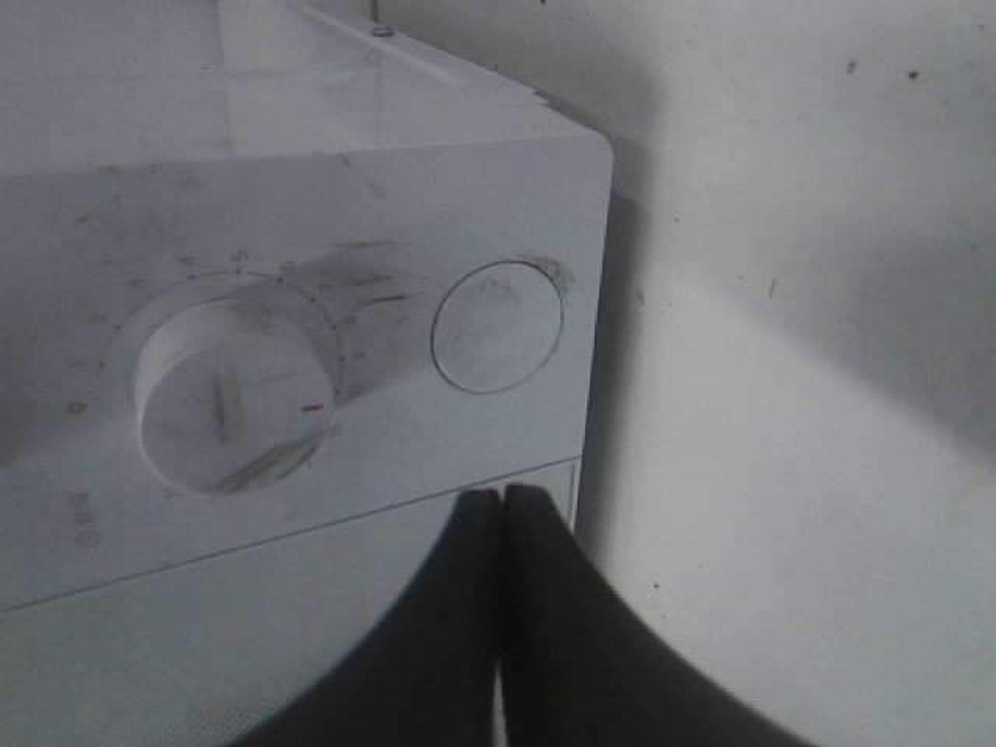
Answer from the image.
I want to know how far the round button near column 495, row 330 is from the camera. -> Its depth is about 18.9 cm.
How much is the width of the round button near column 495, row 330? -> I'd say 3.4 cm.
